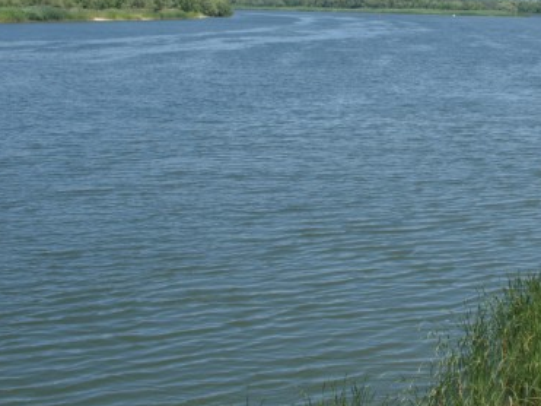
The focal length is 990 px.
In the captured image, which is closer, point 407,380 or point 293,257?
point 407,380

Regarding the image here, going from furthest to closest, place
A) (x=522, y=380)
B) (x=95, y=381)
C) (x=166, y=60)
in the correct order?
(x=166, y=60)
(x=95, y=381)
(x=522, y=380)

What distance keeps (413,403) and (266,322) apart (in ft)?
12.1

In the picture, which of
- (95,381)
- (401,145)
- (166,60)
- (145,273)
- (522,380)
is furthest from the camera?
(166,60)

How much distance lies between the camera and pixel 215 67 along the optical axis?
56598mm

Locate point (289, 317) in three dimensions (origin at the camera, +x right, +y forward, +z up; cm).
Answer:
(28, 1371, -156)

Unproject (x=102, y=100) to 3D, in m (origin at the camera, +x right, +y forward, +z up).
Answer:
(-6.50, 40.19, 4.09)

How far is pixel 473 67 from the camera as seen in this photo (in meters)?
57.6

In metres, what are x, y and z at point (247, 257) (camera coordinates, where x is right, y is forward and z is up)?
(-0.36, 16.62, -0.90)

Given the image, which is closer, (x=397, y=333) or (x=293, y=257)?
(x=397, y=333)

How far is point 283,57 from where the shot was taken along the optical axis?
214 ft

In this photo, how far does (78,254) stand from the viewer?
17180mm

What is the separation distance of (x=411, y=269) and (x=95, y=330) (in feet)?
16.2

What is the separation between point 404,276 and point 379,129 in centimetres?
1636

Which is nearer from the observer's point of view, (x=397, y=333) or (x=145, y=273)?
(x=397, y=333)

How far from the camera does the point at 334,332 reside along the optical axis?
13.1m

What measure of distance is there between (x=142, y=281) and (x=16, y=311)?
1912 millimetres

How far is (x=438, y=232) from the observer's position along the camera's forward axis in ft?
58.1

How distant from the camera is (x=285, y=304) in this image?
46.8 feet

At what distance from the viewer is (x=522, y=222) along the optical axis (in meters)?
18.1

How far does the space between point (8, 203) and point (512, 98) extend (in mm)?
24716

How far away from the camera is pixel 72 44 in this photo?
257ft

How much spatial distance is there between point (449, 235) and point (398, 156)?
8496 millimetres
